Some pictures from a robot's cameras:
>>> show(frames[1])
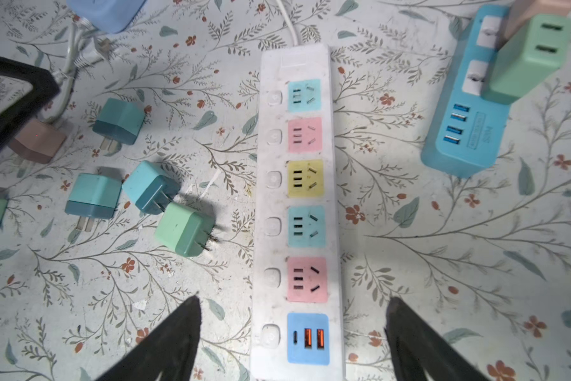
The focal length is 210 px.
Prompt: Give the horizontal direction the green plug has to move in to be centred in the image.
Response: right

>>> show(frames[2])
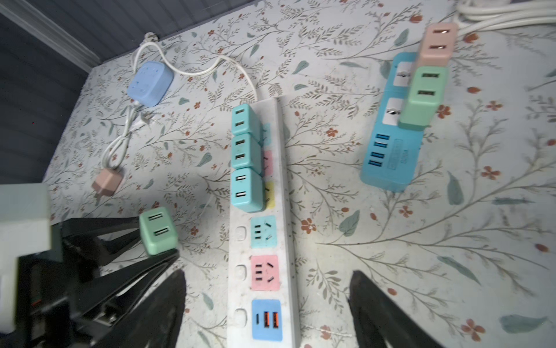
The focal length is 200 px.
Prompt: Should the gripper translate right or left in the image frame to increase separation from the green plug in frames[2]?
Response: left

